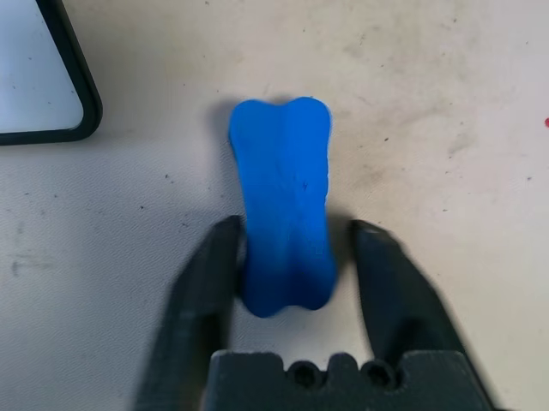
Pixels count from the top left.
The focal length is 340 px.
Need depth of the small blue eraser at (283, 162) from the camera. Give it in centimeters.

11.6 cm

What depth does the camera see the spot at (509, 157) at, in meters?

0.129 m

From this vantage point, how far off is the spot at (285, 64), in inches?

5.0 in

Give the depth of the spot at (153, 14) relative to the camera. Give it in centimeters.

12.7 cm

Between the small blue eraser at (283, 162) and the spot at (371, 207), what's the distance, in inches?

1.6 in

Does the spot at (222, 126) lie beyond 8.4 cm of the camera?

yes

